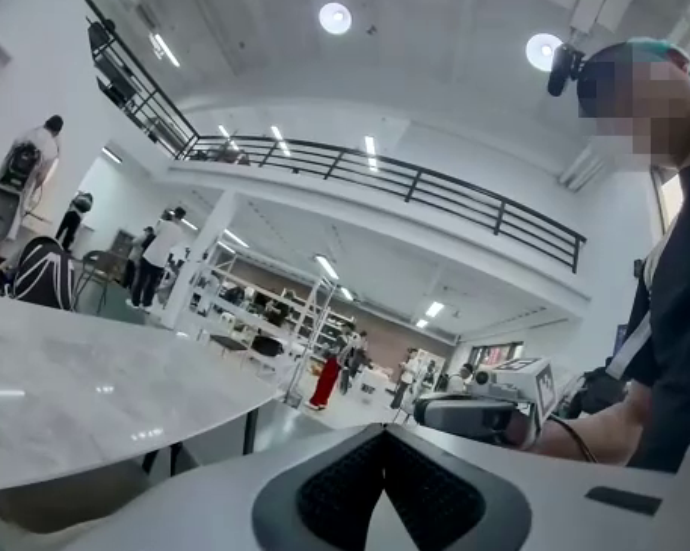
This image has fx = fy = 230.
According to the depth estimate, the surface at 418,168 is 3.20m from the camera.
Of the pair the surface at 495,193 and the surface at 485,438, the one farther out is the surface at 495,193.
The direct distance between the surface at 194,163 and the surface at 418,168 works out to 4.12m.
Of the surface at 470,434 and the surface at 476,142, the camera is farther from the surface at 476,142.
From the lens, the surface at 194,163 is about 4.02m away.
